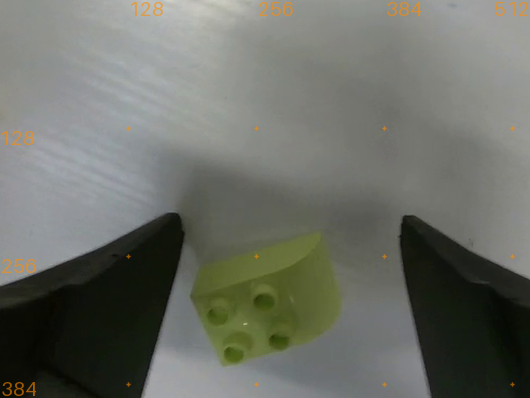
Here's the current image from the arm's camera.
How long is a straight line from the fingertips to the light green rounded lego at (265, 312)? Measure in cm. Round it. ~3 cm
